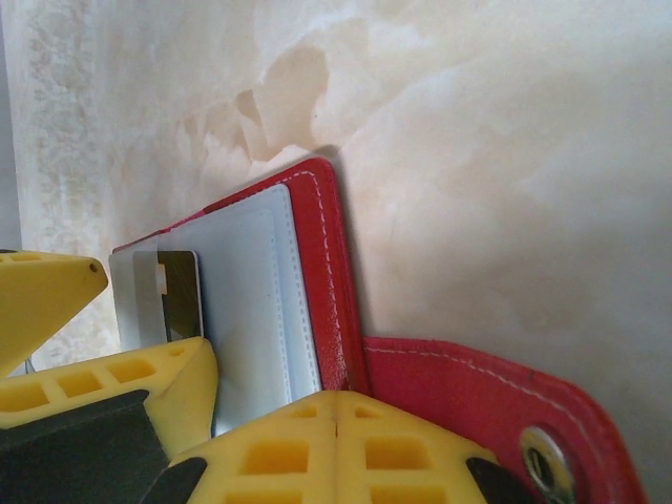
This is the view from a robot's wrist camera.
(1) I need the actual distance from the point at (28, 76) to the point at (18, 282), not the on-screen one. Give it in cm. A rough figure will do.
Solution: 29 cm
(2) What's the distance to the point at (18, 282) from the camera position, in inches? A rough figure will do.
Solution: Estimated at 7 in.
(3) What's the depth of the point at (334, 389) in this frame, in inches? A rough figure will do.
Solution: It's roughly 4 in from the lens.
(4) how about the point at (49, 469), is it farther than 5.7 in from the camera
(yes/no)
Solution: no
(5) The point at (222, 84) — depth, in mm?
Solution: Around 127 mm.
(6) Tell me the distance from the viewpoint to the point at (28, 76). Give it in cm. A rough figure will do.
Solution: 36 cm or so.
